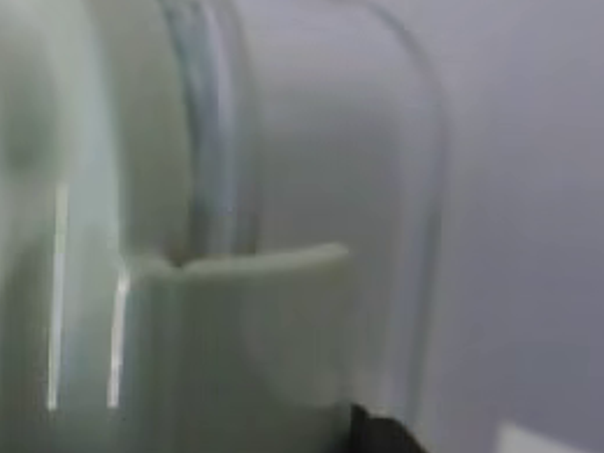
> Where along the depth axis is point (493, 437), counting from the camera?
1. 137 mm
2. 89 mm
1. 137 mm
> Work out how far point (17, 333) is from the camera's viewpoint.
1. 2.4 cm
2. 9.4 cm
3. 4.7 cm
2. 9.4 cm
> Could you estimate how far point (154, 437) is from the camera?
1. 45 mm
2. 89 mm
2. 89 mm
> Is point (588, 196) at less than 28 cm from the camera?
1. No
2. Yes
2. Yes
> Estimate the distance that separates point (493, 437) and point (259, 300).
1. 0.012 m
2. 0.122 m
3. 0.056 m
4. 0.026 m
3. 0.056 m
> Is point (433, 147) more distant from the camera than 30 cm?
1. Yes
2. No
2. No
